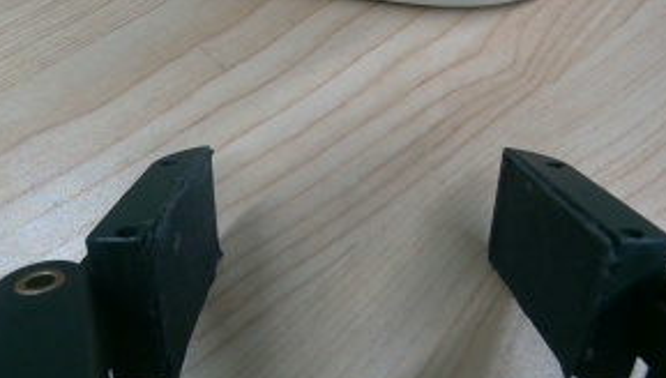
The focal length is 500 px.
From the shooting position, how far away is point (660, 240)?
6.2 cm

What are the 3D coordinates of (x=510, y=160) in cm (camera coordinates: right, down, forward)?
(3.1, -0.5, 8.7)

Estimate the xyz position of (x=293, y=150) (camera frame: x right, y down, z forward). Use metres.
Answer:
(-0.009, -0.009, 0.118)

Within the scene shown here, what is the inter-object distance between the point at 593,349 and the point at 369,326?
0.04 metres

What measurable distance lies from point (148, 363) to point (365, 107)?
78mm

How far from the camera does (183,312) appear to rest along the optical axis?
0.08 metres

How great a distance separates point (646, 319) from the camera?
0.07m

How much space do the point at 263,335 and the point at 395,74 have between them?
72mm

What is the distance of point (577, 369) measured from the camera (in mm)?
69

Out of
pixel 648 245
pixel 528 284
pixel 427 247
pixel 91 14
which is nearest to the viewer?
pixel 648 245

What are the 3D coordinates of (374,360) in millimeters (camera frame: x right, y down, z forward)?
(8, 33, 97)

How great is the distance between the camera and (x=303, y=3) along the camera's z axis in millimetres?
139

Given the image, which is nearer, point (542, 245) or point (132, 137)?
point (542, 245)

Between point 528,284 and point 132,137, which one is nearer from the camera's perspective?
point 528,284

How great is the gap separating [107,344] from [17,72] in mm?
92

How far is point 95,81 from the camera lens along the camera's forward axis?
12.5cm

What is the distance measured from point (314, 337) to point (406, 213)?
3.4cm

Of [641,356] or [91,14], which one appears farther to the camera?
[91,14]

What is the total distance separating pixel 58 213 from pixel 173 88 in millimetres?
40

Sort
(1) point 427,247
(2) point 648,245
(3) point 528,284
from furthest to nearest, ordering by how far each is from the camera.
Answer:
(1) point 427,247
(3) point 528,284
(2) point 648,245

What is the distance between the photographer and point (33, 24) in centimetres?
13.3

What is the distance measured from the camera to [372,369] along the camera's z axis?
0.315ft

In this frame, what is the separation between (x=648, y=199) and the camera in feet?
0.38
